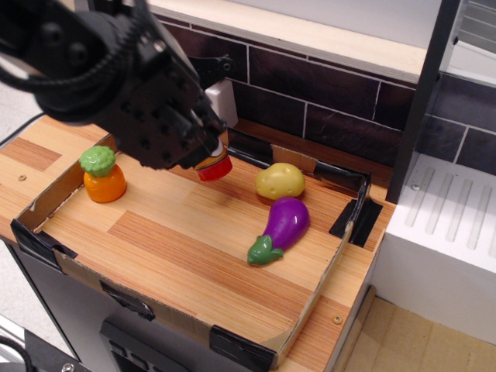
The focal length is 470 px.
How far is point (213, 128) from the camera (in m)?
0.301
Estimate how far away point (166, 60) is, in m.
0.190
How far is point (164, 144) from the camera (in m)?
0.238
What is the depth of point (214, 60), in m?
0.355
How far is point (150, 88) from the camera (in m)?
0.196
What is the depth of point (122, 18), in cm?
19.4
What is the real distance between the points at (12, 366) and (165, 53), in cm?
18.8
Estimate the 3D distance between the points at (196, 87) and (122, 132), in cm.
3.9
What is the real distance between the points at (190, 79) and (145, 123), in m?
0.030
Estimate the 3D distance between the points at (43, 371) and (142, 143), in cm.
13.5
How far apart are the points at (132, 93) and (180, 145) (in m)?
0.058
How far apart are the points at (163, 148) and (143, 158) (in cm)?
1.1
